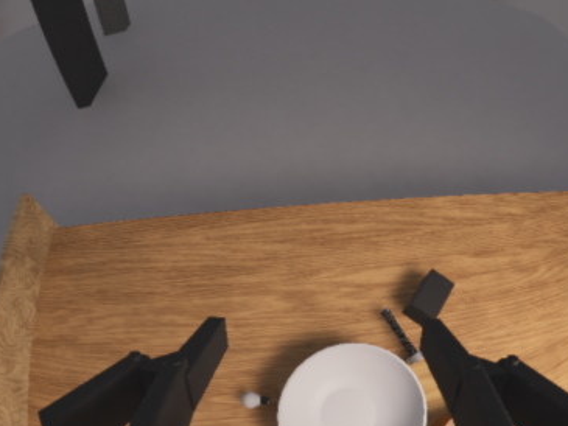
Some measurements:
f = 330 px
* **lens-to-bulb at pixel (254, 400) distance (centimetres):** 37.0
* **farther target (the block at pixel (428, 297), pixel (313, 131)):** pixel (313, 131)
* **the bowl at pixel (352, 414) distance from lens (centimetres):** 36.8
